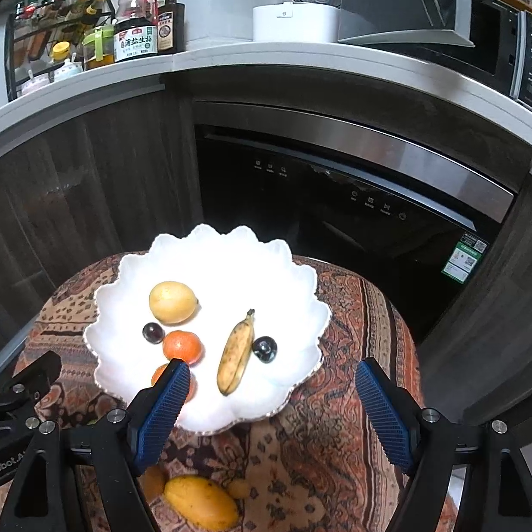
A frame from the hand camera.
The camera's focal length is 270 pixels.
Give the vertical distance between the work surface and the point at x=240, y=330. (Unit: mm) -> Relative to the work surface, the height of the point at x=240, y=330 is 30 mm.
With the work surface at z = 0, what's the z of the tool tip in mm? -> The fingertips are 168 mm off the work surface.
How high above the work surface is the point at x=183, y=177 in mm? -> Measured up from the work surface, the point at x=183, y=177 is at 31 mm.
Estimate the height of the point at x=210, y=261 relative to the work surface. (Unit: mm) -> Relative to the work surface, the height of the point at x=210, y=261 is 33 mm.
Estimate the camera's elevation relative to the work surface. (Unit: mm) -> The camera is 289 mm above the work surface.
